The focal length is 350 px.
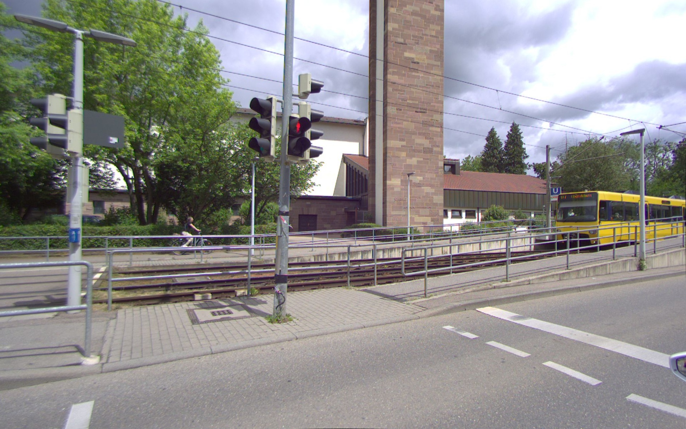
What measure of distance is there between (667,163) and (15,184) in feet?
258

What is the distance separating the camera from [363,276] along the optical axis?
9.31 meters

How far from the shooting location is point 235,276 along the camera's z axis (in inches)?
360

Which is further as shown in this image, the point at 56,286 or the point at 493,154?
the point at 493,154

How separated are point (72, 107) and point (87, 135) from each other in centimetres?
52

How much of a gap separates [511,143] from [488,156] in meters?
3.81

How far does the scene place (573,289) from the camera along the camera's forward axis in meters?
7.53

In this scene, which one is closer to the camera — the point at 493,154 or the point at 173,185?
the point at 173,185

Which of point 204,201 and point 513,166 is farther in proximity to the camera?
point 513,166

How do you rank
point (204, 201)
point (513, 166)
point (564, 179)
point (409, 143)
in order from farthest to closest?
1. point (513, 166)
2. point (564, 179)
3. point (409, 143)
4. point (204, 201)

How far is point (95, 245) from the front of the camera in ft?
48.3

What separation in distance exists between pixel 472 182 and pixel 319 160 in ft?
62.1

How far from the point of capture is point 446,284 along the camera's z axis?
23.7ft

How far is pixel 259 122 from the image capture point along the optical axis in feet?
15.8

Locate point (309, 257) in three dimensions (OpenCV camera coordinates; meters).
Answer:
(-1.53, 1.64, 14.95)

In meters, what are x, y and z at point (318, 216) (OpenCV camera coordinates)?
(-3.00, -0.03, 38.23)

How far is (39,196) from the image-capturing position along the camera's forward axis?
62.3ft

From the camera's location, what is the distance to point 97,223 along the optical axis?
55.1 feet

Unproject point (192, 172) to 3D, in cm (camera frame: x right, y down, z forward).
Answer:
(-824, -233, 1896)

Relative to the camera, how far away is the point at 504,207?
3504 centimetres

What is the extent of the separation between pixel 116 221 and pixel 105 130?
1250 centimetres

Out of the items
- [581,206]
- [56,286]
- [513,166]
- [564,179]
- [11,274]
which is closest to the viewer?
[56,286]

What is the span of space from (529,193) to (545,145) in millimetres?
10218
